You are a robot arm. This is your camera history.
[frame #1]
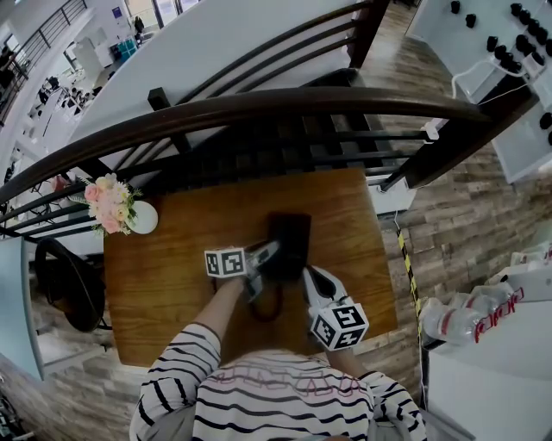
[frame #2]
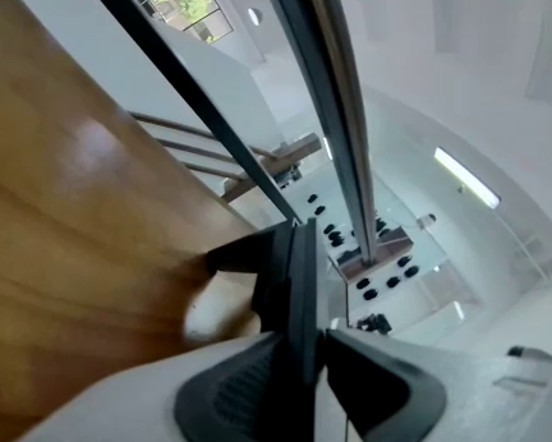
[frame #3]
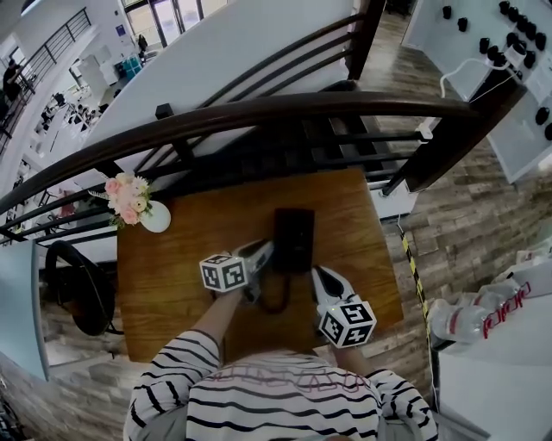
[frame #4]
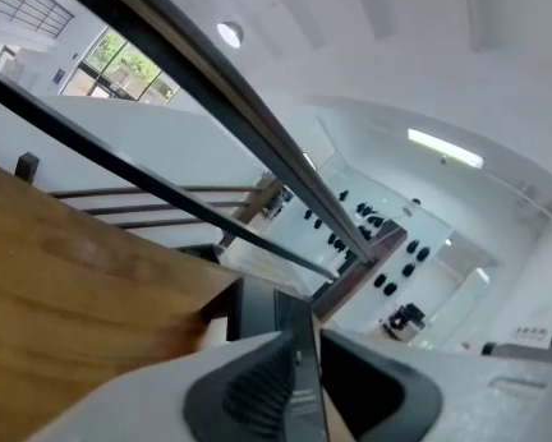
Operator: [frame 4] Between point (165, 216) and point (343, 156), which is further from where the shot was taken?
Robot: Point (343, 156) is farther.
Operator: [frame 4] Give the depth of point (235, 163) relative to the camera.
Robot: 2.00 meters.
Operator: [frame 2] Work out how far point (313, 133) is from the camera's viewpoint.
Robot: The depth is 2.01 meters.
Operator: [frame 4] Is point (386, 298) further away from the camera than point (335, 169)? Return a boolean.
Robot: False
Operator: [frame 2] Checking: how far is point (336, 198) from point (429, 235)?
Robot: ~1.90 meters
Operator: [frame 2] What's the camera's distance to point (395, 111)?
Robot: Roughly 1.81 meters from the viewpoint.
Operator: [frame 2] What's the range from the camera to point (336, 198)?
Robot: Point (336, 198) sits about 3.84 meters away.
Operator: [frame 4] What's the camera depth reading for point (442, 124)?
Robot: The camera is 1.17 meters from point (442, 124).
